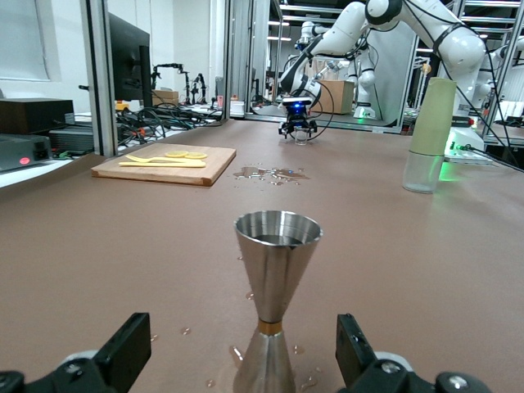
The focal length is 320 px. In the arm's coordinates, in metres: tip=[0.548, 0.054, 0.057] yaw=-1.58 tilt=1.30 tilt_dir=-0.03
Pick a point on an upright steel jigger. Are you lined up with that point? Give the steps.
Upright steel jigger: at (277, 294)
Spot straight below the gripper: below the image
Offset right in the image ≈ 0.017 m
Offset up in the image ≈ 0.009 m
Image right, in the arm's axes = (cos(yaw), sin(yaw)) = (cos(-1.58), sin(-1.58)) = (-0.009, -1.000)
Image up, in the arm's axes = (-sin(yaw), cos(yaw)) = (1.000, -0.009)
Move = offset right * image right + offset up * image up = 0.017 * (-0.009, -1.000) + 0.009 * (1.000, -0.009) = (0.009, -0.017) m
New position = tip + move = (0.548, 0.054) + (0.009, -0.017) = (0.557, 0.037) m
Length of the move = sqrt(0.009^2 + (-0.017)^2) = 0.019 m
Lined up (within 0.02 m)? 0.019 < 0.02, so yes
